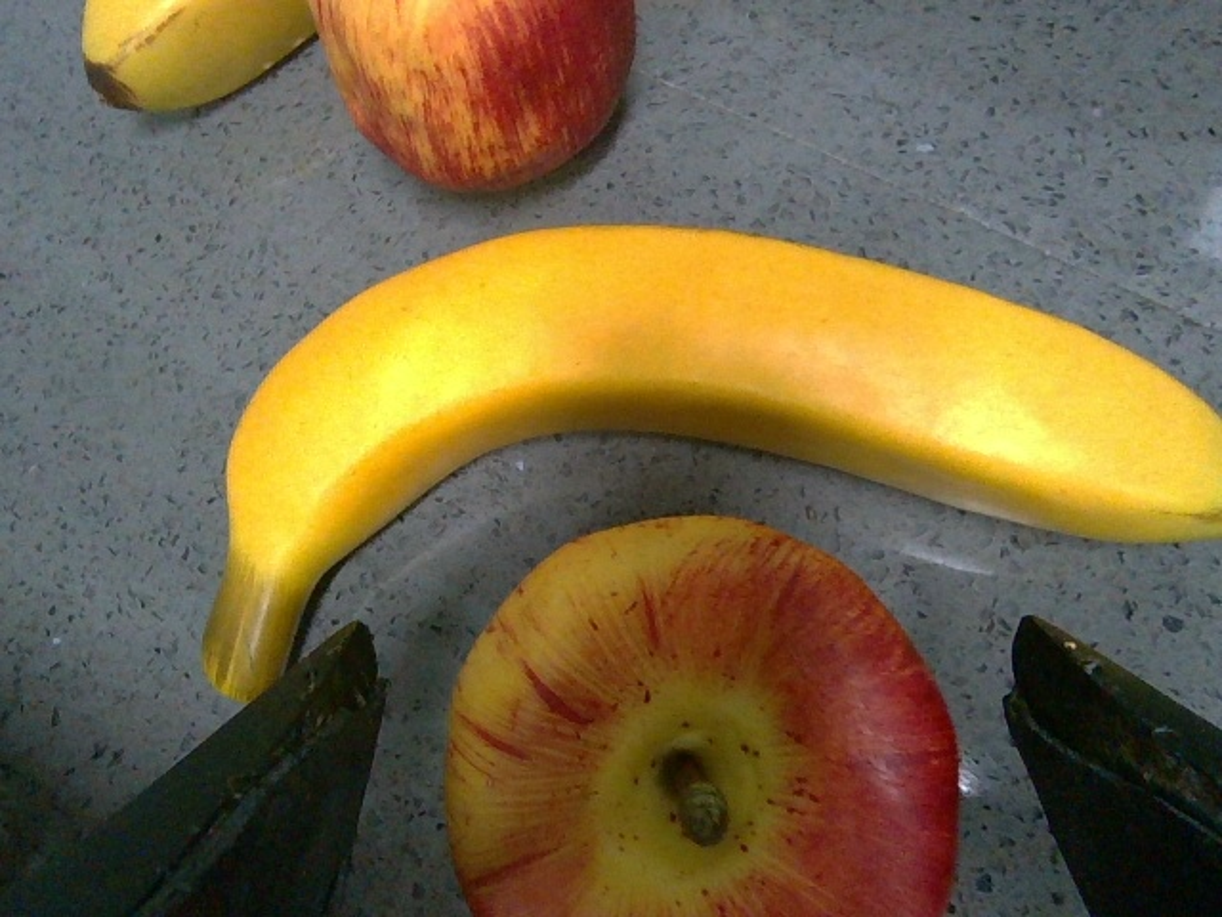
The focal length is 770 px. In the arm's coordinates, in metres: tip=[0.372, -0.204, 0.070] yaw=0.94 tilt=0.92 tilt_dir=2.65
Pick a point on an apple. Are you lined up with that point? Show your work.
Apple: pixel (701, 726)
Spot straight below the gripper: (676, 630)
Offset right in the picture ≈ 0.004 m
Offset up in the picture ≈ -0.013 m
Picture right, in the arm's axes = (cos(yaw), sin(yaw)) = (cos(0.94), sin(0.94)) = (0.590, 0.808)
Picture up, in the arm's axes = (-sin(yaw), cos(yaw)) = (-0.808, 0.590)
Move = offset right × picture right + offset up × picture up = 0.004 × (0.590, 0.808) + (-0.013) × (-0.808, 0.590) = (0.013, -0.004) m
Goal = tip + move = (0.372, -0.204) + (0.013, -0.004) = (0.385, -0.208) m
Length of the move = √(0.013² + (-0.004)²) = 0.014 m
Lined up (within 0.02 m)? 0.014 < 0.02, so yes
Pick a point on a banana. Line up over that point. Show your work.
Banana: pixel (159, 56)
Spot straight below the gripper: (676, 630)
Offset right in the picture ≈ -0.133 m
Offset up in the picture ≈ 0.153 m
Picture right, in the arm's axes = (cos(yaw), sin(yaw)) = (cos(0.94), sin(0.94)) = (0.590, 0.808)
Picture up, in the arm's axes = (-sin(yaw), cos(yaw)) = (-0.808, 0.590)
Move = offset right × picture right + offset up × picture up = -0.133 × (0.590, 0.808) + 0.153 × (-0.808, 0.590) = (-0.202, -0.017) m
Goal = tip + move = (0.372, -0.204) + (-0.202, -0.017) = (0.170, -0.221) m
Length of the move = √((-0.202)² + (-0.017)²) = 0.203 m
Lined up before moving (within 0.02 m)? 0.203 ≥ 0.02, so no
